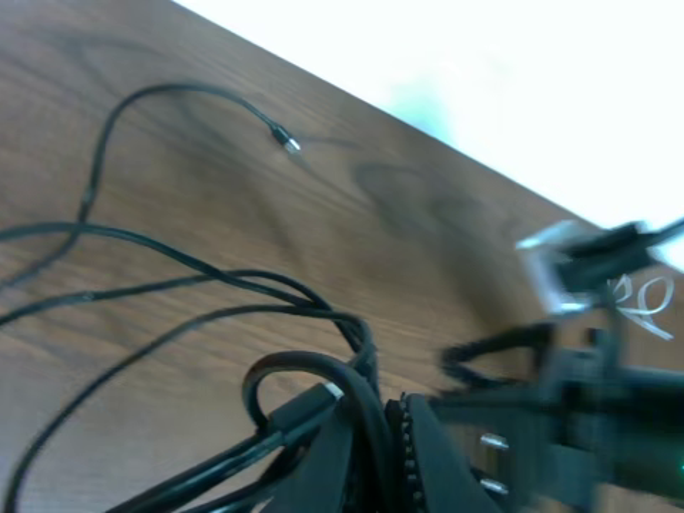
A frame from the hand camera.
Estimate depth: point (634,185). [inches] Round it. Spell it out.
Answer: Twenty-six inches
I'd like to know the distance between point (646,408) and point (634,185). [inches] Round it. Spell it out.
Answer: Twenty-three inches
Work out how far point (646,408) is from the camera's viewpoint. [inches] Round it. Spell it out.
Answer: Seven inches
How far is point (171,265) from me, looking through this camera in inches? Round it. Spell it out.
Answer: Sixteen inches
